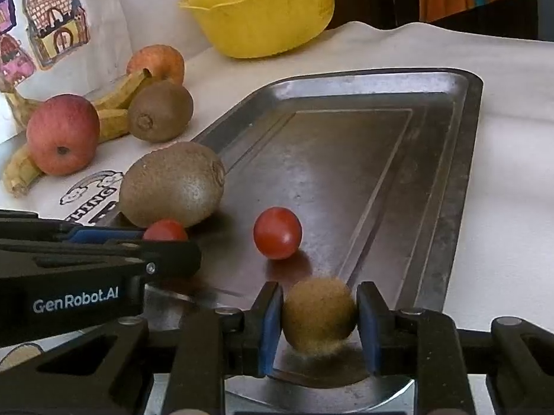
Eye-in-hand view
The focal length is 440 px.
would the tomato at pixel (277, 232) travel farther from the camera or closer to it on its way to the small round brown fruit at pixel (316, 313)?
closer
To get to the small round brown fruit at pixel (316, 313), must the kiwi at pixel (173, 184) move right or left in the picture?
right
Judging by the image, which way, down or up, should the kiwi at pixel (173, 184) go to reach the small round brown fruit at pixel (316, 313)?
down
Is the tomato at pixel (277, 232) narrow enough to fit in a gripper that opens to 6cm? Write 1 for yes and 0 for no.
1
camera frame: the location of the tomato at pixel (277, 232) relative to the kiwi at pixel (173, 184), as left/right, up/down, forward/back distances? Use centimetres. Use signs: + is left and up and forward.
[-5.8, -2.2, -2.2]
